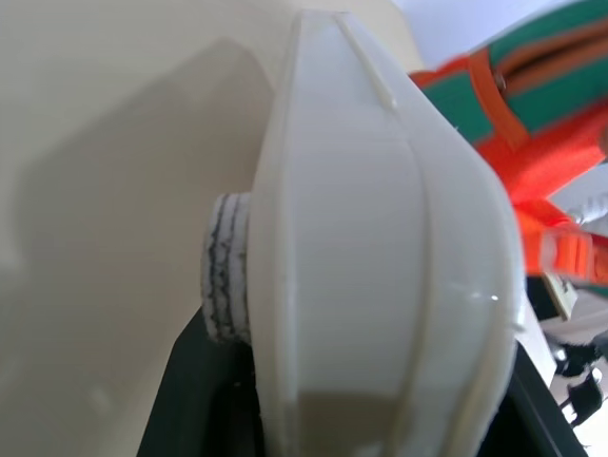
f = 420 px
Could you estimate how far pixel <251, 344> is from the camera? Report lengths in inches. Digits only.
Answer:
2.6
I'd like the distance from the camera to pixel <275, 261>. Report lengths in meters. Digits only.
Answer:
0.062
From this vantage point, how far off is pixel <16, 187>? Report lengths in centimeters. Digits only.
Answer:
10.7
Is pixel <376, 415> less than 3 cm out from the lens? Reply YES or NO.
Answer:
NO
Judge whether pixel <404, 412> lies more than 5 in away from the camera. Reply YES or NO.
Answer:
NO
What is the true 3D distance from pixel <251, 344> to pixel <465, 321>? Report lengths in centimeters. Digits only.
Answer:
3.3
